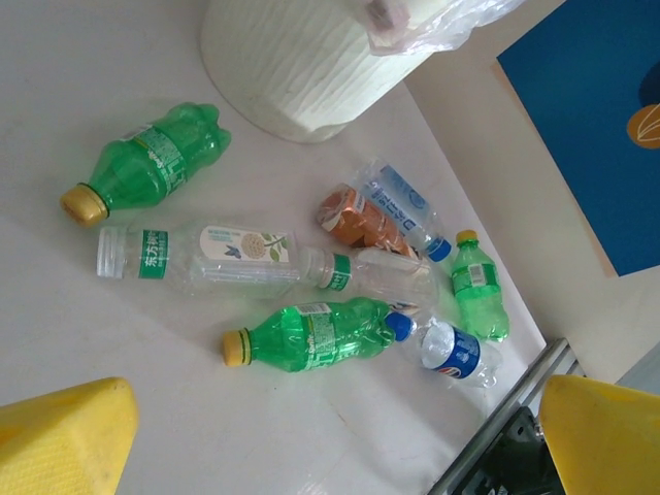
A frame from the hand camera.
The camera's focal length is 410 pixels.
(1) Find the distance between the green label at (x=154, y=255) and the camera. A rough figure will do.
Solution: Approximately 32cm.
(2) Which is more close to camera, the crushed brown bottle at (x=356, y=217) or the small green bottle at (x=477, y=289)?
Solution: The crushed brown bottle.
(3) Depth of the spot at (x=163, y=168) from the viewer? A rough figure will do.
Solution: Approximately 33cm.
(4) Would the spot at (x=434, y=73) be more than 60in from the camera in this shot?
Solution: No.
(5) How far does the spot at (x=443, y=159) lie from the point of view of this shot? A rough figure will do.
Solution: Approximately 71cm.
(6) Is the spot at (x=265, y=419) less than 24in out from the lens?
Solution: Yes.
